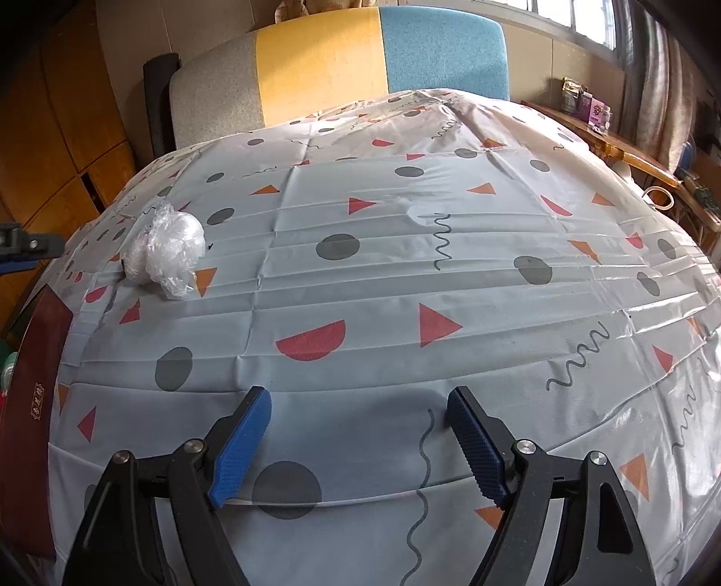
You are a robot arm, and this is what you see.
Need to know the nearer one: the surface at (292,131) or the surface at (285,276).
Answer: the surface at (285,276)
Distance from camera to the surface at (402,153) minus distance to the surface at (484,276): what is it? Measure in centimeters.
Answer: approximately 14.5 cm
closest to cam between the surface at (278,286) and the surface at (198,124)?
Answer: the surface at (278,286)
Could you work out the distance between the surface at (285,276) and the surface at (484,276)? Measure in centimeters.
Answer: approximately 13.0 cm
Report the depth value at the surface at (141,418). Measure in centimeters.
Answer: approximately 11.9 cm
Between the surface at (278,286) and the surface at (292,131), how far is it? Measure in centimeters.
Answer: approximately 44.4 cm
